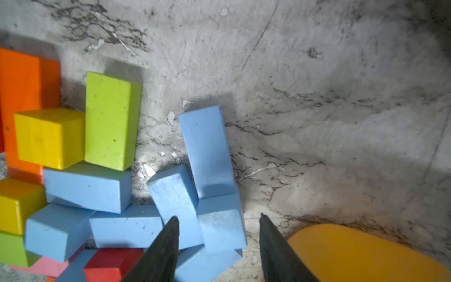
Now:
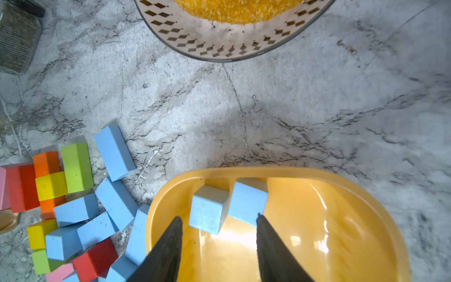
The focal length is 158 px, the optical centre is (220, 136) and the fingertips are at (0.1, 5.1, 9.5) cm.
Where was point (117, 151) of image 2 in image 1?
[221, 144]
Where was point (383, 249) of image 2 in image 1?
out of view
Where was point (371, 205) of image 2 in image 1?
out of view
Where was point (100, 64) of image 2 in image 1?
out of view
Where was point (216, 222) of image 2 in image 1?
out of view
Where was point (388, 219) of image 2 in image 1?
out of view
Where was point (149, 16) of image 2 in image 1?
out of view
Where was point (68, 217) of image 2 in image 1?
[76, 197]
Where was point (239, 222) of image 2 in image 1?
out of view
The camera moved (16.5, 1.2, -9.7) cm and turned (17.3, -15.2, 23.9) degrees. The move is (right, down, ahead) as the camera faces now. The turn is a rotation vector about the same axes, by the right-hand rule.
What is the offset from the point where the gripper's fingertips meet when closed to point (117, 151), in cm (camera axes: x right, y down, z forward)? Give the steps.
In image 1: (221, 144)
Lens distortion: small
With the camera's turn undone = (221, 144) rotated by (-17.3, 15.2, -23.9) degrees = (279, 184)
Disparity in x = 279 - 117 = 162 px
Pixels from centre = 279 - 220 = 59 px
Depth = (focal length × move right - pixels from centre × move ahead) / disparity = (158 × 16.5 - 59 × (-9.7)) / 162 = (2607 - (-572.3)) / 162 = 3179.3 / 162 = 19.6 cm
Right of the camera ≈ -12.8 cm
Down from the camera ≈ 1.7 cm
From the fingertips = (right, down, depth) - fingertips = (-12.8, 1.7, 19.6) - (0.1, 5.1, 9.5) = (-12.9, -3.4, 10.1) cm
Is that point where the fingertips would close? no
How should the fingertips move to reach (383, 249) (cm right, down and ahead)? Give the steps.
In image 1: out of view, so can't triangulate
Depth ≈ 9.2 cm
Right of the camera ≈ 9.6 cm
Down from the camera ≈ 6.2 cm
From the fingertips = (right, down, depth) - fingertips = (9.6, 6.2, 9.2) - (0.1, 5.1, 9.5) = (9.5, 1.1, -0.3) cm
Is that point where the fingertips would close? no
